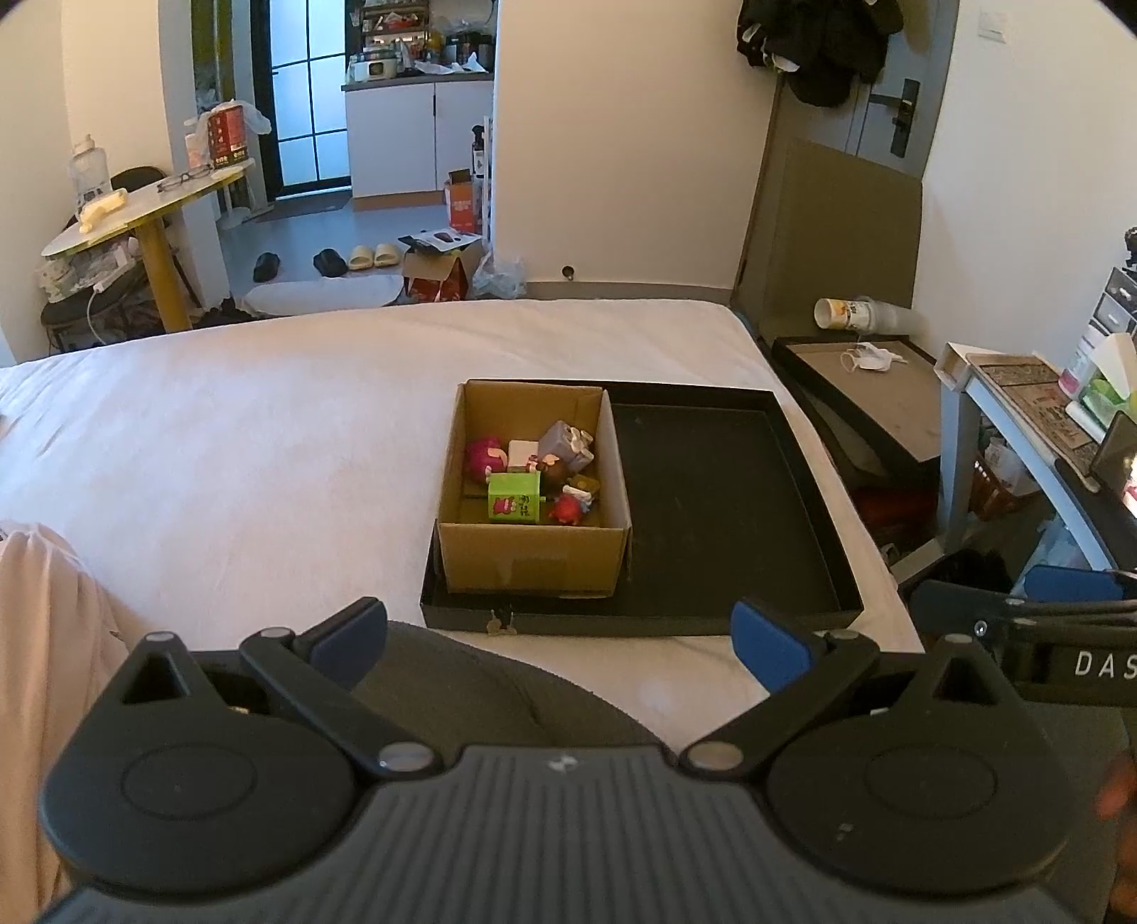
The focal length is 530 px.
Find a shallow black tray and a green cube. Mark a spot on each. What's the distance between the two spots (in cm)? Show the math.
Shallow black tray: pixel (718, 512), depth ~ 53.7 cm
Green cube: pixel (514, 499), depth ~ 46.8 cm
Offset in the image plane ~ 20.5 cm
Depth offset = 53.7 - 46.8 = 6.9 cm
Total distance = sqrt(offset in the image plane**2 + depth offset**2) = sqrt(20.5**2 + 6.9**2) = 21.6 cm
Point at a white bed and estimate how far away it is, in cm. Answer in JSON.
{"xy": [248, 441], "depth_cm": 57.5}
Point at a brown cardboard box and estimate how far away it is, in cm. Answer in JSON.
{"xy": [532, 561], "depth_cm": 40.3}
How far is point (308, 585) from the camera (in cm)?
43.7
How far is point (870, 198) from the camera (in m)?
0.804
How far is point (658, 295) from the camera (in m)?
1.748
